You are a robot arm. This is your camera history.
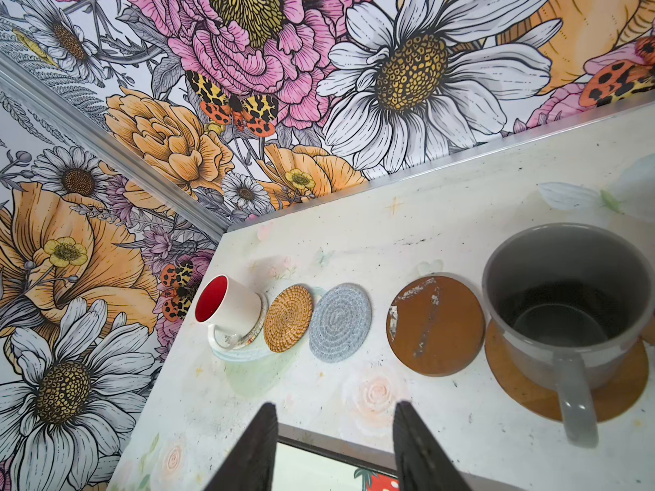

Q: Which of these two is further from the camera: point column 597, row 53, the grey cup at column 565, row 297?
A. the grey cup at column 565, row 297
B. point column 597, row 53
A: B.
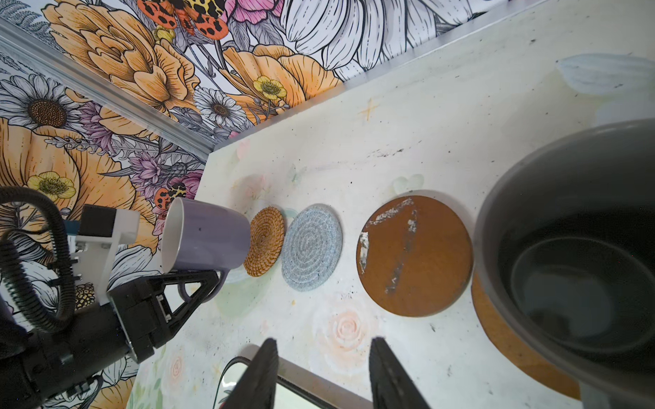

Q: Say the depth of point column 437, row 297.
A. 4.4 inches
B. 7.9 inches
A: B.
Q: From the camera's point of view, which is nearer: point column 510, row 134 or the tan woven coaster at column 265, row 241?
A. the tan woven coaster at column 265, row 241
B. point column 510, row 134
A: B.
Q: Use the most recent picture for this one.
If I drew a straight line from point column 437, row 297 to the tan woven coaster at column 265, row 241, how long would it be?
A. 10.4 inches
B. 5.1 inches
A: A.
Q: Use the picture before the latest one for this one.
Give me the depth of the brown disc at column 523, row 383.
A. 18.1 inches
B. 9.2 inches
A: B.
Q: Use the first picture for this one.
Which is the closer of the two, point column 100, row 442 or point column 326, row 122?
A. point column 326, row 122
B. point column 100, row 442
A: A.
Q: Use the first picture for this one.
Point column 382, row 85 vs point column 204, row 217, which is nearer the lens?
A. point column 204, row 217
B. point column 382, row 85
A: B.
